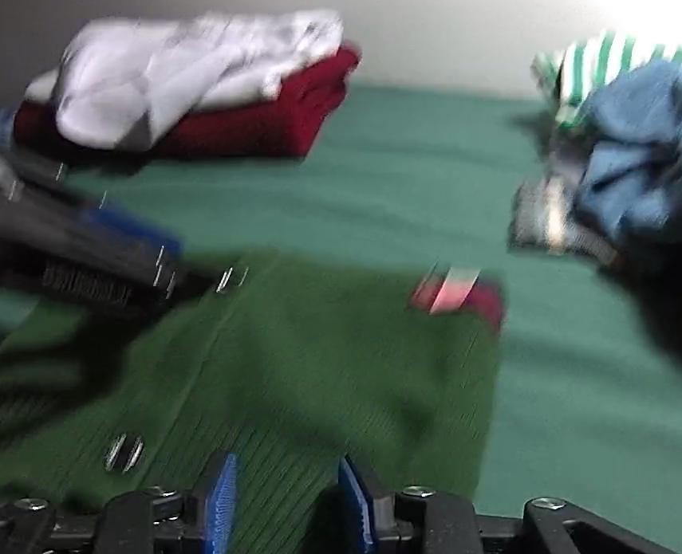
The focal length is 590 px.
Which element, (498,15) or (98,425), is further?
(498,15)

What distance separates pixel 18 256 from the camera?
0.15m

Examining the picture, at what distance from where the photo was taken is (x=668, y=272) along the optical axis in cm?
29.5

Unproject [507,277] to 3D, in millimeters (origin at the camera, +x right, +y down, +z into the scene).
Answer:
(90, 0, 313)

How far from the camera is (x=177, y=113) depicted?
41.4 centimetres

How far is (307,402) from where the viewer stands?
186 mm

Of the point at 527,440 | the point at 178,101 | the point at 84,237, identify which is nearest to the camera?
the point at 84,237

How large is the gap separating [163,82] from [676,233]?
0.35 meters

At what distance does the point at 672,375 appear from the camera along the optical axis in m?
0.24

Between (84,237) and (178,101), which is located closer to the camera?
(84,237)

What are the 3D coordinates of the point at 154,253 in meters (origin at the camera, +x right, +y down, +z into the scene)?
(-0.068, -0.009, 0.209)

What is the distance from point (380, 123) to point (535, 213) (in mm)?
198

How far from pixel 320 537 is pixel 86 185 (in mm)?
374

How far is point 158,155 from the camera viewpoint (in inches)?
17.64

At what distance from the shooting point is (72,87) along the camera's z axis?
43.1 centimetres

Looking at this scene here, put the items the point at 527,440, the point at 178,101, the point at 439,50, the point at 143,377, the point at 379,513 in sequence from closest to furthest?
the point at 379,513
the point at 143,377
the point at 527,440
the point at 178,101
the point at 439,50

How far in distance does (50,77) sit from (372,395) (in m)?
0.45

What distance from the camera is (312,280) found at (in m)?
0.23

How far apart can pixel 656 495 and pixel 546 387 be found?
6.9 cm

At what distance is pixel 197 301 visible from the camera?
216 mm

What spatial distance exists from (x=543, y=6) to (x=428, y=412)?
49.4 cm

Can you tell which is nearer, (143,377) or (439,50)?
(143,377)

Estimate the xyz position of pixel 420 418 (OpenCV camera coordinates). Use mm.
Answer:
(26, 44, 182)
